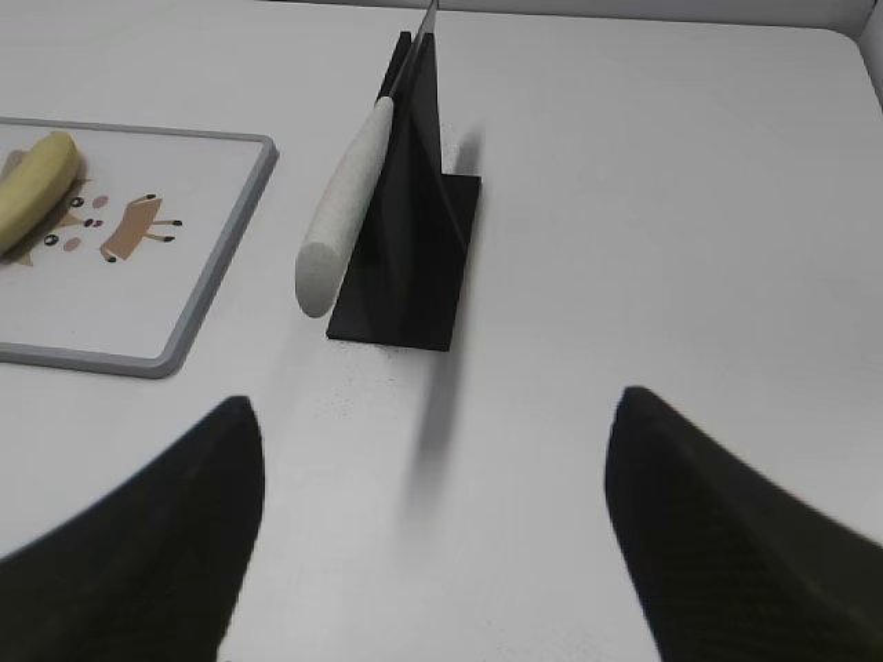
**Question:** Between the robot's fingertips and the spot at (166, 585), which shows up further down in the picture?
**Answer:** In the picture, the spot at (166, 585) appears further down.

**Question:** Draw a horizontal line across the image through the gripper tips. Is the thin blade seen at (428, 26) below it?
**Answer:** No.

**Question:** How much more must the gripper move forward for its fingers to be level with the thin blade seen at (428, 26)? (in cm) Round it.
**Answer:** Around 35 centimetres forward.

